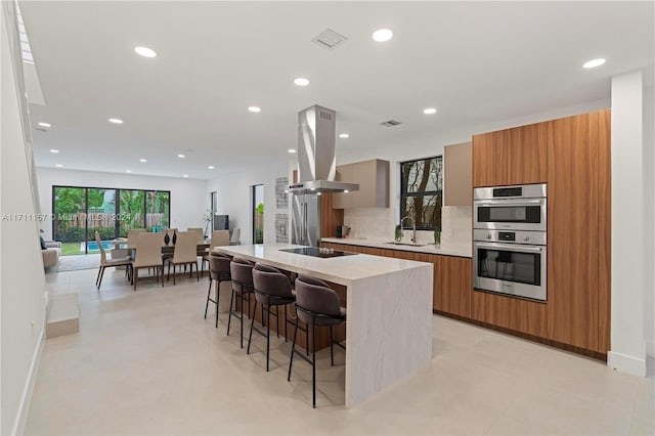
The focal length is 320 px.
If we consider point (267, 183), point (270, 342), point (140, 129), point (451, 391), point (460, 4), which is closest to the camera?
point (460, 4)

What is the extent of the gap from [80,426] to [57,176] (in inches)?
409

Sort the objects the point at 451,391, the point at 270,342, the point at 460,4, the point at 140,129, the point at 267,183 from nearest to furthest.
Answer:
the point at 460,4 < the point at 451,391 < the point at 270,342 < the point at 140,129 < the point at 267,183

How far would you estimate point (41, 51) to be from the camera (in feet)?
8.32

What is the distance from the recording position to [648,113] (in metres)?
3.12

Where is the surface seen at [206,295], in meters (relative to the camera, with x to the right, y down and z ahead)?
(-1.96, 1.25, 5.18)

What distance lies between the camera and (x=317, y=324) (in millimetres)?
2352

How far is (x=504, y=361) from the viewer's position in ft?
9.65

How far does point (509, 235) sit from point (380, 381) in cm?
223

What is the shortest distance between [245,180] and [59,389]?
25.2 ft

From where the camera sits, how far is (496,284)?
365 cm

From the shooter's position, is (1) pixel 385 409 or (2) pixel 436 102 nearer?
(1) pixel 385 409

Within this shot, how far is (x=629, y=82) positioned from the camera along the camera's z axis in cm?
279

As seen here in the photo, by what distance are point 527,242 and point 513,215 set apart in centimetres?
32

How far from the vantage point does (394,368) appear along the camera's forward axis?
101 inches

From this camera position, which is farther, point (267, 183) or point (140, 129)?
point (267, 183)

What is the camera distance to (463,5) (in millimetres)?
1953

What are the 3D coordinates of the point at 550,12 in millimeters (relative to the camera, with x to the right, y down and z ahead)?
(1398, -1289, 2012)

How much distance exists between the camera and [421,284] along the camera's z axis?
2785mm

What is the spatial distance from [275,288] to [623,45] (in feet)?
10.7

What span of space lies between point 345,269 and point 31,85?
3817mm

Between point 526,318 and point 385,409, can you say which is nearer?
point 385,409

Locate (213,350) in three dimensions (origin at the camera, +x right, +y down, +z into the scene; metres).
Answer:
(-1.11, 1.29, 3.11)
